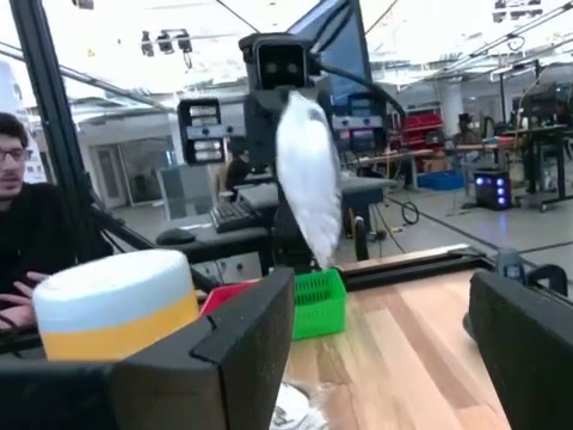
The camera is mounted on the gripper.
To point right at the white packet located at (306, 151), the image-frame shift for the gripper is up.
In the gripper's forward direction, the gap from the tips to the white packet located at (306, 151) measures 0.136 m.
